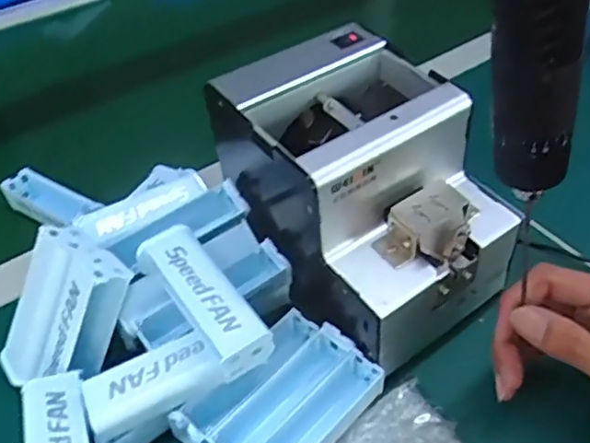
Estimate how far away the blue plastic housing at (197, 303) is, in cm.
36.3
